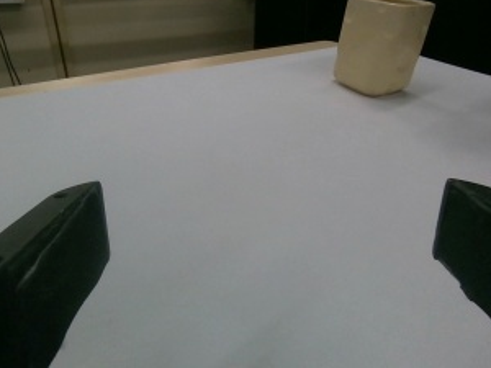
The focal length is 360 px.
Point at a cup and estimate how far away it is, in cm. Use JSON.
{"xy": [382, 43], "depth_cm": 40.8}
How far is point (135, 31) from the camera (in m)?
1.508
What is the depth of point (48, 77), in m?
1.387
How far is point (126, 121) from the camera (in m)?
0.348
